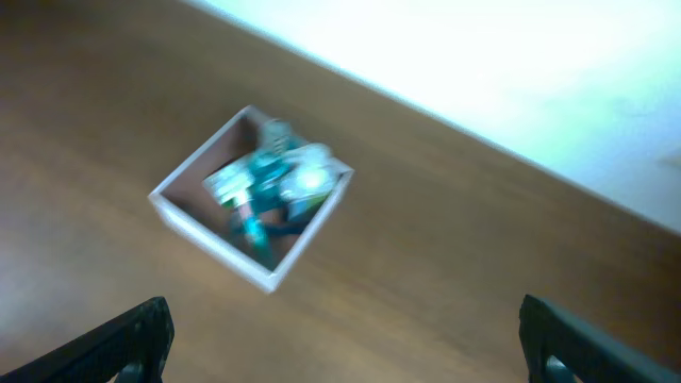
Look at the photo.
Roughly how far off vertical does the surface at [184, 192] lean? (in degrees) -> 2 degrees
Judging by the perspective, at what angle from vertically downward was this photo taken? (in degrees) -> 31 degrees
